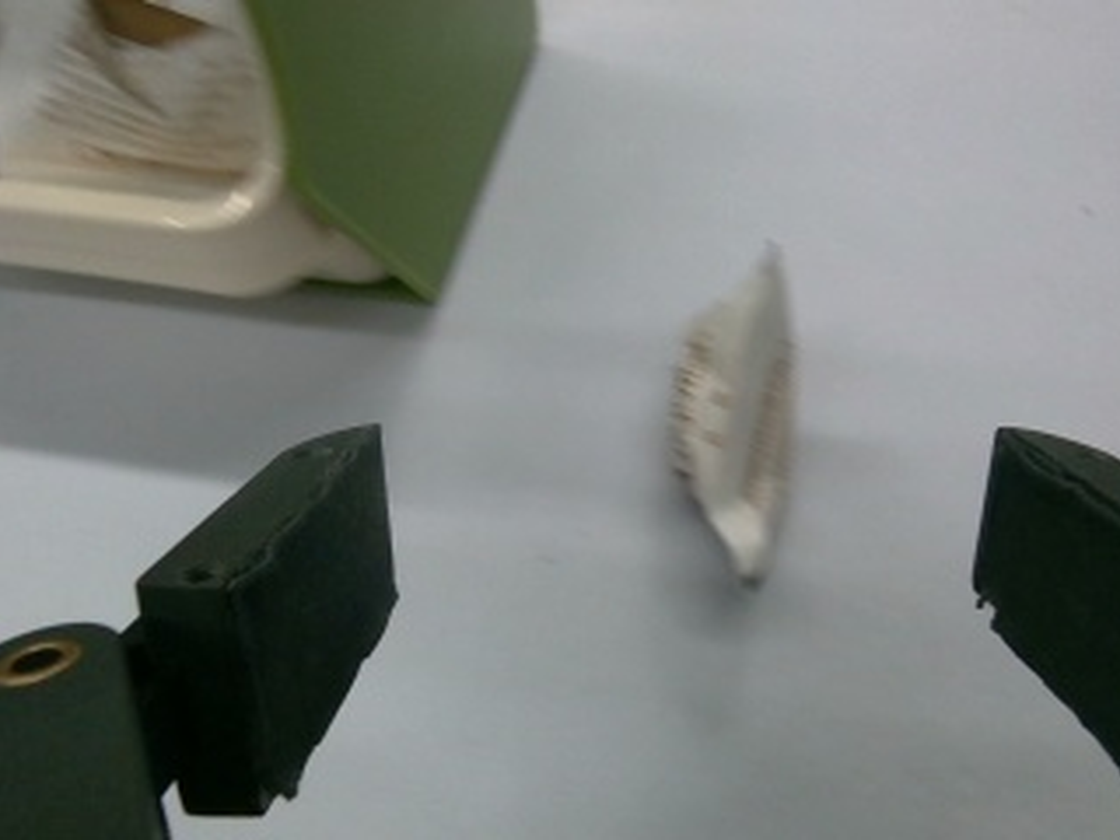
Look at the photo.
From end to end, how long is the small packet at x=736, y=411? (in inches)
around 2.1 inches
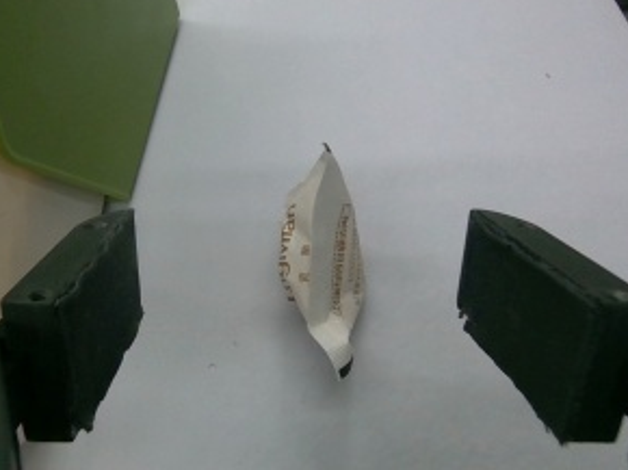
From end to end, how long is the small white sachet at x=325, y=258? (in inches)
around 2.1 inches
